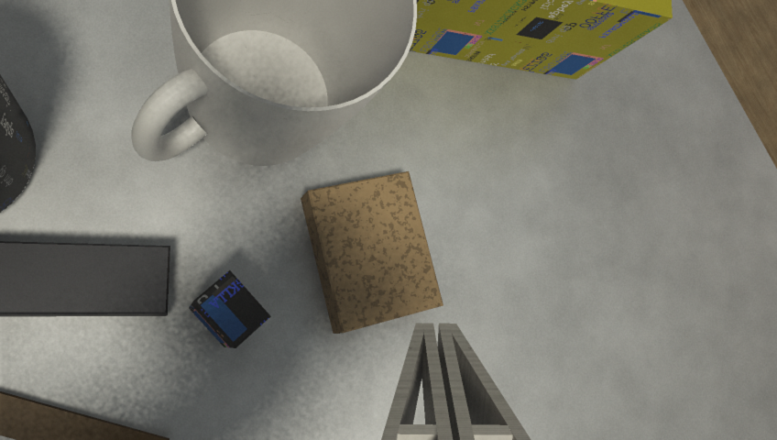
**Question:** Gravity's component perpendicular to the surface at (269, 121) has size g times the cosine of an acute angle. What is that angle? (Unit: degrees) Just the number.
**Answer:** 88

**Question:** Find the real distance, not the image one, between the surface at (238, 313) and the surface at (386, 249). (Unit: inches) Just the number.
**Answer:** 3.4

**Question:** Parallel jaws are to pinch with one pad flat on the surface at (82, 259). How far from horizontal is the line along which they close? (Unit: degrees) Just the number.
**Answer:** 90

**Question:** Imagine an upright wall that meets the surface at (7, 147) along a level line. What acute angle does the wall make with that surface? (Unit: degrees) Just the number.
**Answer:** 0

